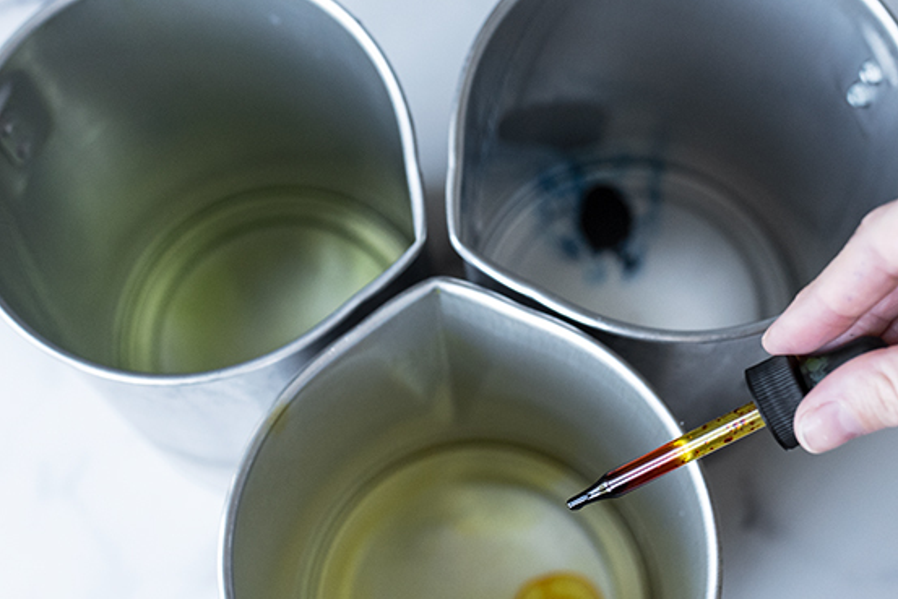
### Depth-wise, which is further back, the spot at pixel (106,150) or the black dropper cap?
A) the black dropper cap
B) the spot at pixel (106,150)
B) the spot at pixel (106,150)

### Give the depth of the spot at pixel (604,164) relative to the camera.
A) 40.6 cm
B) 26.3 cm
C) 62.7 cm
A) 40.6 cm

### Distance of the spot at pixel (634,150) from camera < 20 cm?
A) No
B) Yes
A) No

### How far is the spot at pixel (856,504) from me, looking through this camera?
A) 4.2 cm
B) 37.0 cm
C) 8.7 cm
D) 17.9 cm
B) 37.0 cm

### Next, the distance between the black dropper cap at (796,383) and the spot at pixel (604,164).
A) 12.5 cm
B) 6.0 cm
A) 12.5 cm

